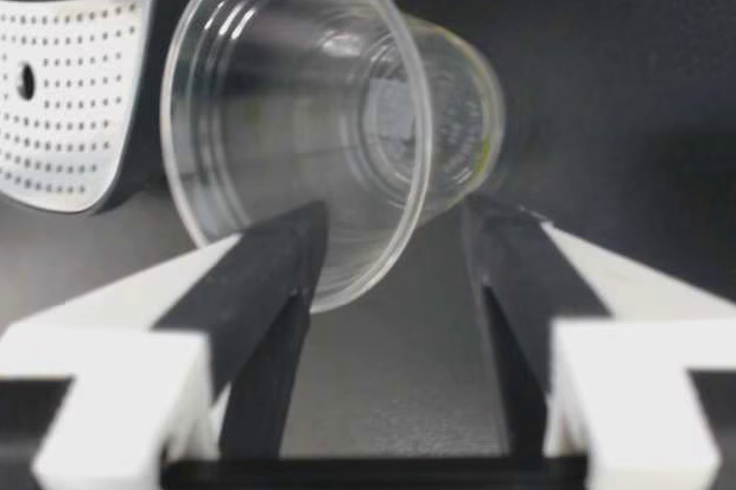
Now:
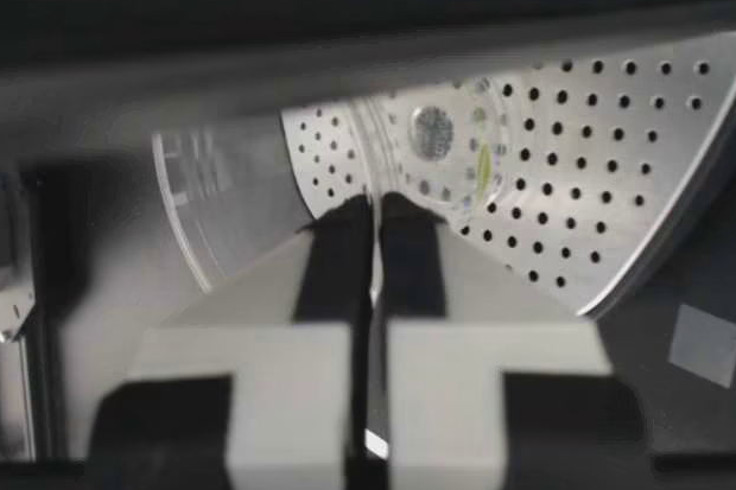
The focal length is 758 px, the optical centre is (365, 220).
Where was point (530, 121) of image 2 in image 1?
[69, 61]
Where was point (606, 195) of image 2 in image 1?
[107, 102]
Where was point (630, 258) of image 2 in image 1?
[120, 141]
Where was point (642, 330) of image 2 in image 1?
[167, 206]
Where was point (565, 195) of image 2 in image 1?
[87, 106]
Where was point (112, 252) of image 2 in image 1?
out of view
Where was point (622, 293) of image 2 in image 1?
[122, 168]
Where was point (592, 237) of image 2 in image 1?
[102, 132]
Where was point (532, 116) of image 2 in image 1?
[66, 56]
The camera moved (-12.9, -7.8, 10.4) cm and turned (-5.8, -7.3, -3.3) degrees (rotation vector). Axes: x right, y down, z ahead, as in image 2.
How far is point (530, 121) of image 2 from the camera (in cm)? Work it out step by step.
Match in image 1: (69, 61)
Lens distortion: small
Without the rotation = (69, 61) rotated by (5.8, 7.3, 3.3) degrees = (181, -27)
Shift in x = 181 - 530 = -349 px
Pixels from centre = 181 - 365 = -184 px
Depth = (focal length · move right - pixels from centre · move ahead) / shift = (758 · (-12.9) - (-184) · 10.4) / (-349) = (-9778.2 - (-1913.6)) / (-349) = -7864.6 / (-349) = 22.5 cm
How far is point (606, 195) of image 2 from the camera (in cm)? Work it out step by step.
Match in image 1: (107, 102)
Lens distortion: small
Without the rotation = (107, 102) rotated by (5.8, 7.3, 3.3) degrees = (216, 15)
Shift in x = 216 - 606 = -390 px
Pixels from centre = 216 - 365 = -149 px
Depth = (focal length · move right - pixels from centre · move ahead) / shift = (758 · (-12.9) - (-149) · 10.4) / (-390) = (-9778.2 - (-1549.6)) / (-390) = -8228.6 / (-390) = 21.1 cm
